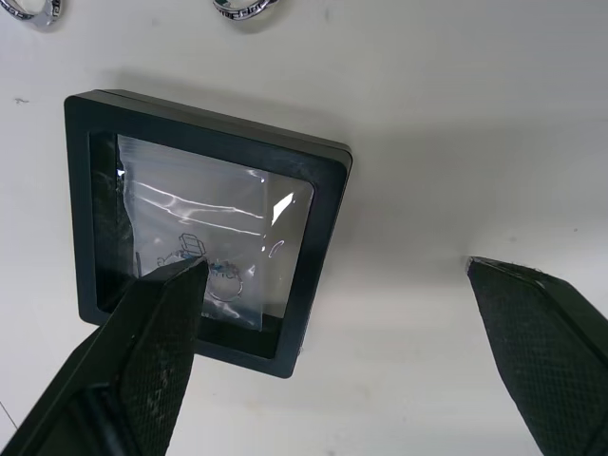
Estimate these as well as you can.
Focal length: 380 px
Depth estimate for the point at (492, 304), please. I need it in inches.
Around 3.5 inches.
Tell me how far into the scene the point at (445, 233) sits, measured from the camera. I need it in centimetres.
Around 10.3 centimetres.
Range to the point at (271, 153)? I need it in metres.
Around 0.089 metres.
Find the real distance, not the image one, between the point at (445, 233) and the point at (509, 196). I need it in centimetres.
Around 1.9 centimetres.
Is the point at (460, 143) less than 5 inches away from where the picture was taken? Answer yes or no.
Yes.
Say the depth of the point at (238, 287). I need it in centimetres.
Around 11.4 centimetres.
